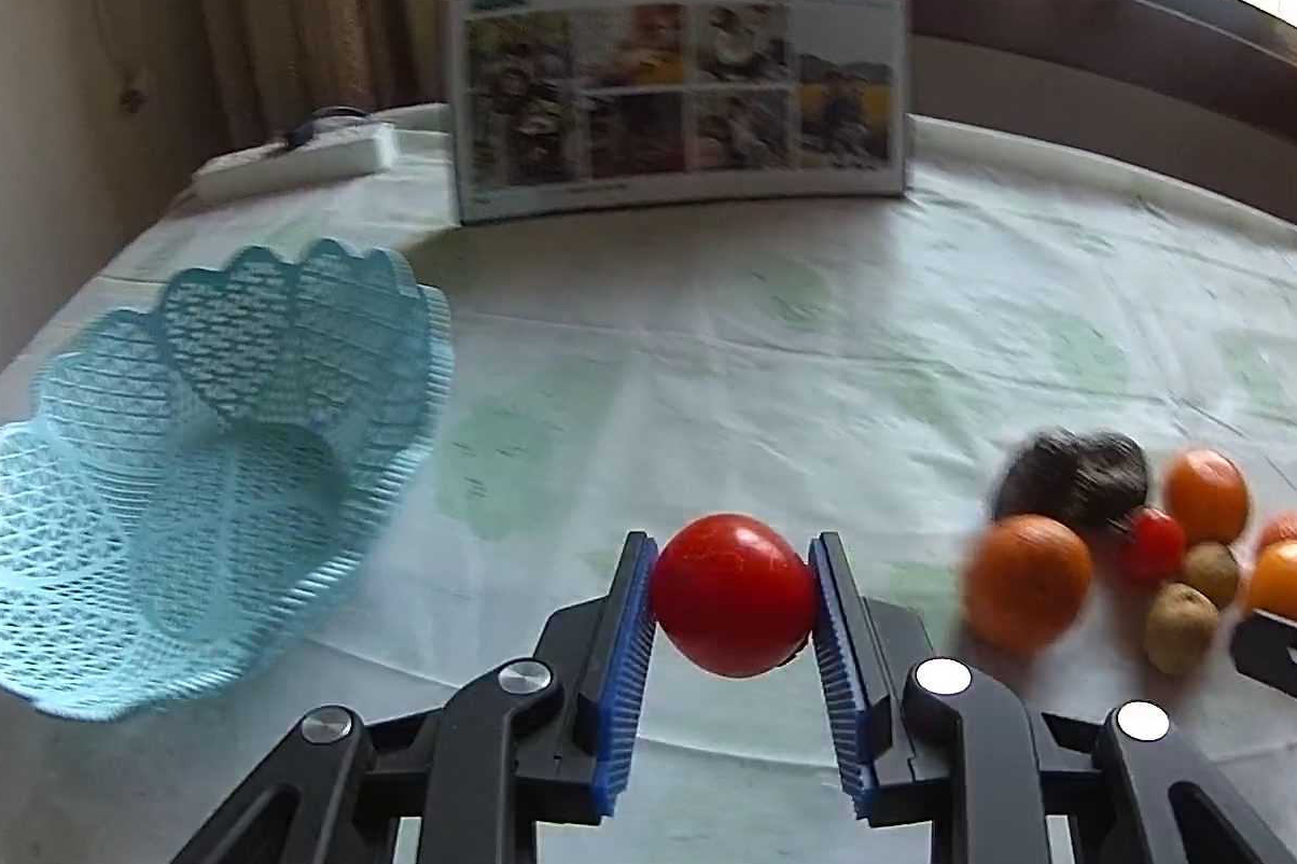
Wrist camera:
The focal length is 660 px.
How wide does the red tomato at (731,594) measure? 2.6 cm.
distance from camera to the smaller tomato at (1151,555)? 18.4 cm.
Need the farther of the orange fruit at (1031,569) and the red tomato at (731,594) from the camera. The orange fruit.
